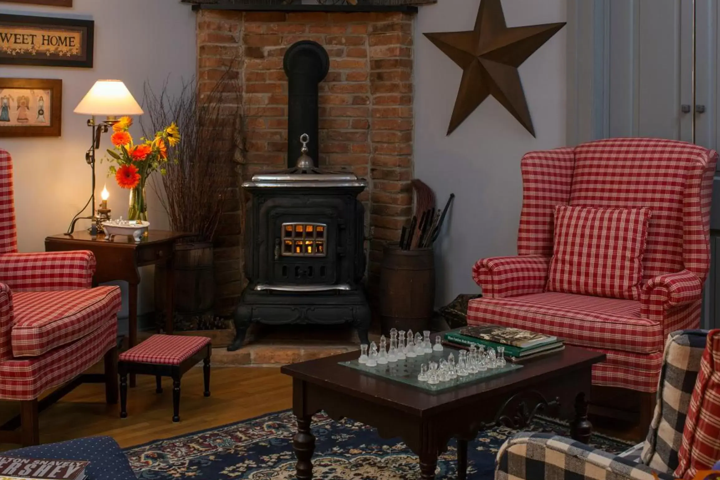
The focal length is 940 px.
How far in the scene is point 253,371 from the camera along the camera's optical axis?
4.75 m

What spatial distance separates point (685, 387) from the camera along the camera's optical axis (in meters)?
1.52

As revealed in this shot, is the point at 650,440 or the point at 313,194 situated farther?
the point at 313,194

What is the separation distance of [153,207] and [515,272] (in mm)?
2278

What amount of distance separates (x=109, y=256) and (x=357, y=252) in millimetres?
1291

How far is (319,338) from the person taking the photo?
16.8ft

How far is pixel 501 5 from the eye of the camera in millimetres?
5017

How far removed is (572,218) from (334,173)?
1.34 m

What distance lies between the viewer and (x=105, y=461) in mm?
2090

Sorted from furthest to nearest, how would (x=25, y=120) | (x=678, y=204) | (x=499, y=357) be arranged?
(x=25, y=120), (x=678, y=204), (x=499, y=357)

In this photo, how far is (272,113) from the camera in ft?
18.0

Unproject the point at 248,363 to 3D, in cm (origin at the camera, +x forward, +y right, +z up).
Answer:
(488, -58, -64)

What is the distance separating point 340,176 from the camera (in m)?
4.87

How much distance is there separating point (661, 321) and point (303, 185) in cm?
202

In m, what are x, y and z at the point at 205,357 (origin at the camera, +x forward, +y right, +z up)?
(4.17, -0.68, -0.52)

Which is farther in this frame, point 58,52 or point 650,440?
point 58,52

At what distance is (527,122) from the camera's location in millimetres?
4925

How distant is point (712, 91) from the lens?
4285 mm

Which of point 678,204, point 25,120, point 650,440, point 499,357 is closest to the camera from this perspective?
point 650,440

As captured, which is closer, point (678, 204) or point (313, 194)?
point (678, 204)

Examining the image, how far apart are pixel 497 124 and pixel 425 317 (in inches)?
44.2

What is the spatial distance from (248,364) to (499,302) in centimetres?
159

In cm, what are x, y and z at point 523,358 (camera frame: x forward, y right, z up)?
(287, 50, -36)
